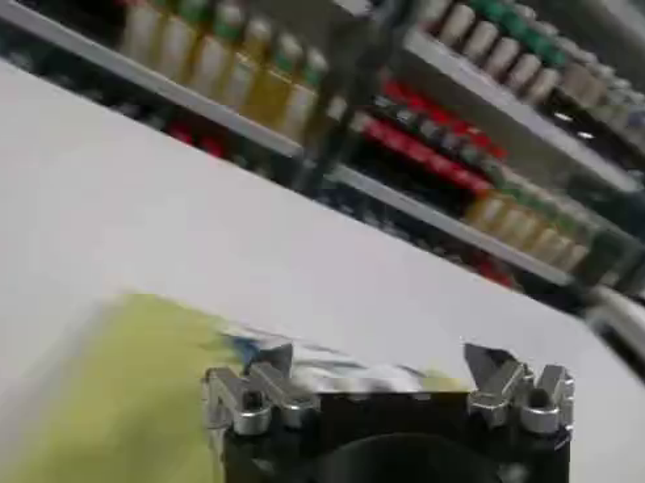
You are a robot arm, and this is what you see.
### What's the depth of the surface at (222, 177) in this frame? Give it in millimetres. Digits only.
518

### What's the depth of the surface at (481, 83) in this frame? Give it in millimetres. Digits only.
1077

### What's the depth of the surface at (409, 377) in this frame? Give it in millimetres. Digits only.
364

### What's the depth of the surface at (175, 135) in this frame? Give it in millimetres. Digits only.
1064

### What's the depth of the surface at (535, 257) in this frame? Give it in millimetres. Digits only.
1322

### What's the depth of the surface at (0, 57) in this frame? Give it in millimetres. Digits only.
982

